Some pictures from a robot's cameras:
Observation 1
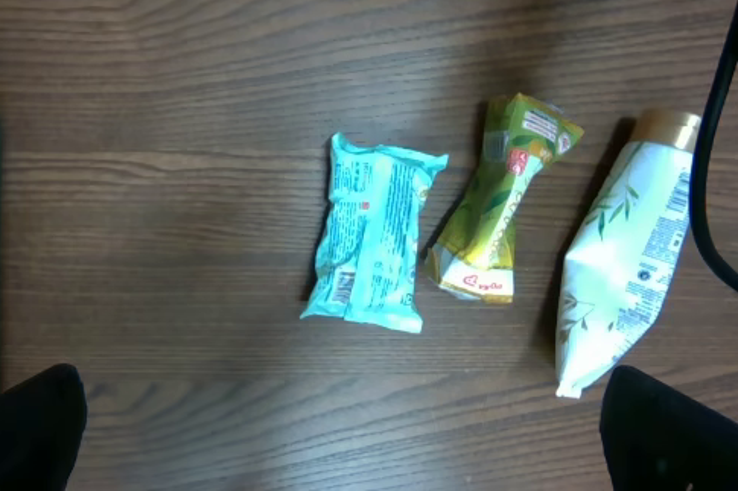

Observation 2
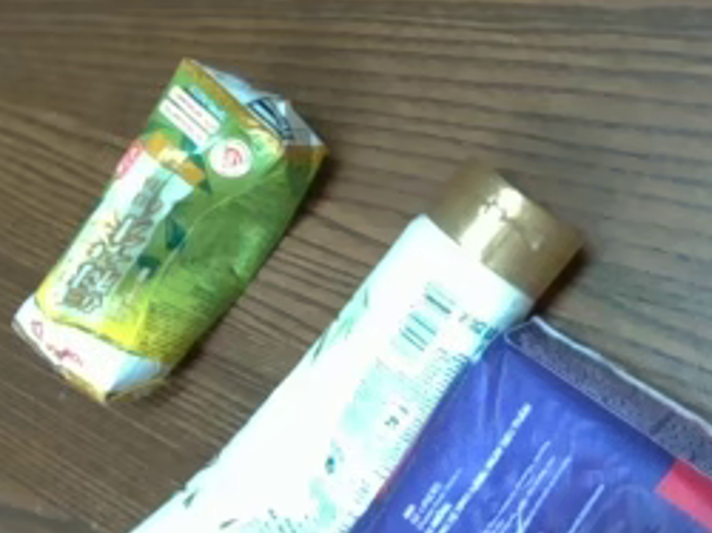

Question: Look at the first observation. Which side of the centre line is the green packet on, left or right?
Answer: right

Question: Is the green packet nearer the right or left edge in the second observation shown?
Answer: left

